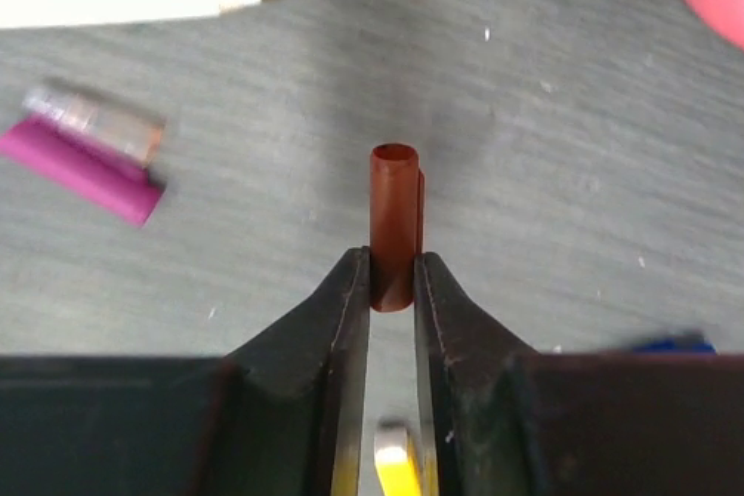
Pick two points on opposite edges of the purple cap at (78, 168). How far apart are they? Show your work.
True size ≈ 1.3 cm
Edges: (69, 186), (91, 145)
Size in pixels = sqrt((91 - 69)^2 + (186 - 145)^2) = 47 px
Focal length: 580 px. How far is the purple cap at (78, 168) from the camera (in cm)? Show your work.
Depth = focal length * true size / size in pixels = 580 * 1.3 / 47 = 16.0 cm
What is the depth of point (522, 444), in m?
0.037
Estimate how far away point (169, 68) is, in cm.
15.1
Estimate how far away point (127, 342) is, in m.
0.192
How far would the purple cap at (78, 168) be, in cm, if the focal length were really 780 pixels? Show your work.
Depth = focal length * true size / size in pixels = 780 * 1.3 / 47 = 21.6 cm
